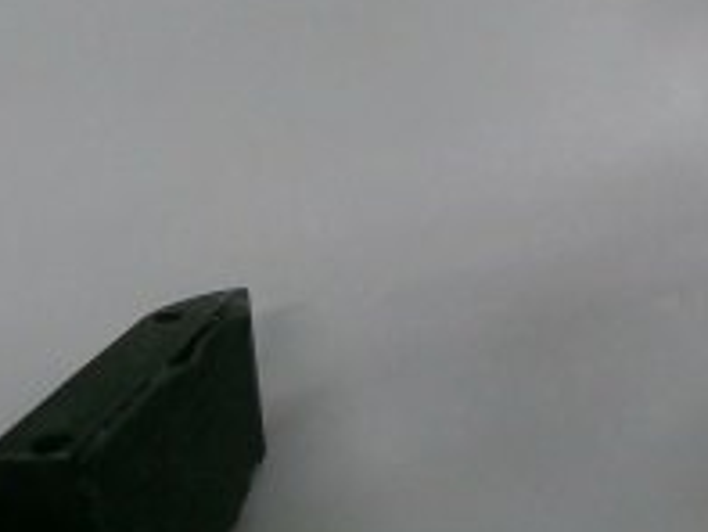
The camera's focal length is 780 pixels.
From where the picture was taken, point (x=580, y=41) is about 13.4 cm away.
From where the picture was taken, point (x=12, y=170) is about 13.7 cm away.
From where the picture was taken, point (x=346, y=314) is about 11.4 cm away.
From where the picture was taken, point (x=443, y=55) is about 13.6 cm away.
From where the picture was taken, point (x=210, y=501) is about 8.1 cm away.
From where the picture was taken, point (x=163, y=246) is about 12.5 cm away.
